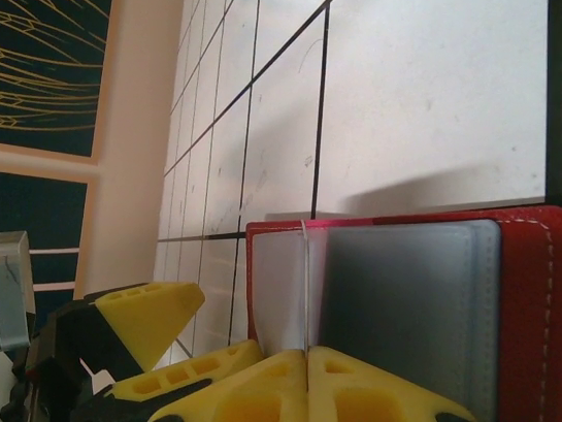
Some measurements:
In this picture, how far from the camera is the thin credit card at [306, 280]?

0.145 m

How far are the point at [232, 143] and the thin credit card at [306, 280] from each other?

0.172 m

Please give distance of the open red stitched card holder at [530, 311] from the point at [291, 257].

0.095 m

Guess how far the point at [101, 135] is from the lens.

0.680 m

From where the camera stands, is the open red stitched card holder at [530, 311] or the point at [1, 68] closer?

the open red stitched card holder at [530, 311]

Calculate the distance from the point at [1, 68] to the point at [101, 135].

0.166 m

